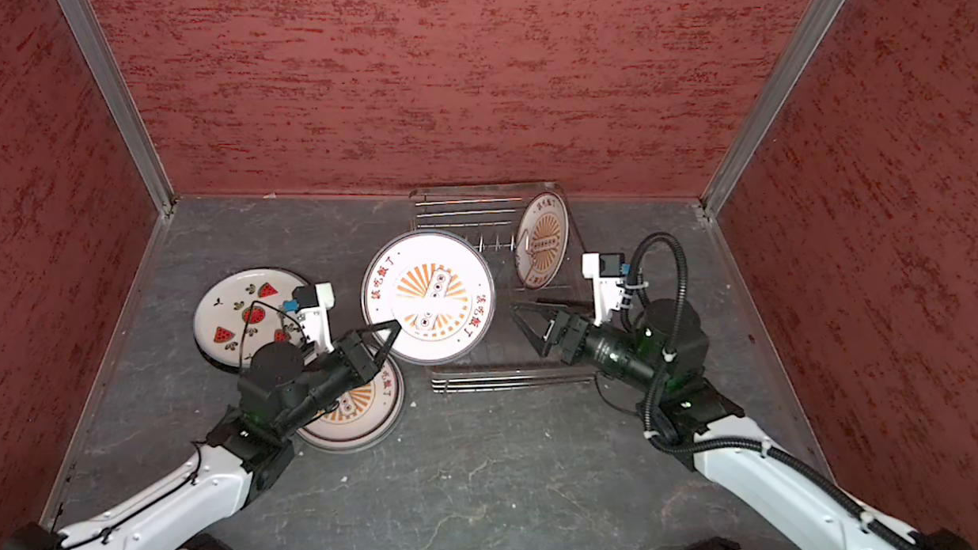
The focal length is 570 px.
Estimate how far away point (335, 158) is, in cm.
119.8
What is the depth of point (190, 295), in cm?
108.0
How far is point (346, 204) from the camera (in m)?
1.258
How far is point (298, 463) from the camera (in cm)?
88.0
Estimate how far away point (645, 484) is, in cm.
86.7
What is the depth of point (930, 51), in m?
0.763
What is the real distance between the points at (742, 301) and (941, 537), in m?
0.749
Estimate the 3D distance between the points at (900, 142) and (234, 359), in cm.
105.0
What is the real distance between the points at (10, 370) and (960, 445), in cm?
124.0
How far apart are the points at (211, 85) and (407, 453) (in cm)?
74.3
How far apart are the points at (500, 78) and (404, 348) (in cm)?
55.0
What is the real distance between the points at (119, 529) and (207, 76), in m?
0.809
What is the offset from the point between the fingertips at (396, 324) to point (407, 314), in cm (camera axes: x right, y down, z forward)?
1.6, -1.4, 0.1
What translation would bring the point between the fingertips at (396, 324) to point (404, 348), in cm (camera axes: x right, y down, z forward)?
1.2, 3.1, -1.1
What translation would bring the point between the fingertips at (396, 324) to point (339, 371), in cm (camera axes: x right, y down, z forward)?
-6.7, 4.8, -7.9
